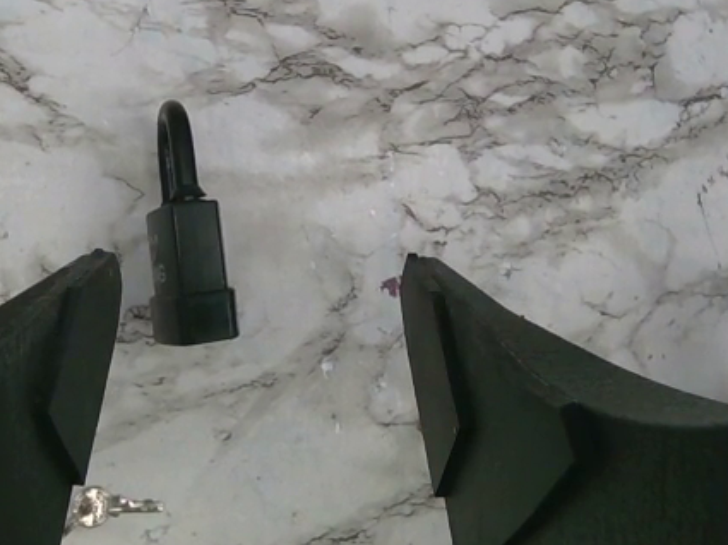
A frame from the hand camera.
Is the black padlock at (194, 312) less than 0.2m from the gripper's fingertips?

Yes.

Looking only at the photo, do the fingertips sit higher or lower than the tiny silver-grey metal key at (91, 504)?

Higher.

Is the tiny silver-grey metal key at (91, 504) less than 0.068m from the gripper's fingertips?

No.

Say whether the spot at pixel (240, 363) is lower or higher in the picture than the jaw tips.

Lower.

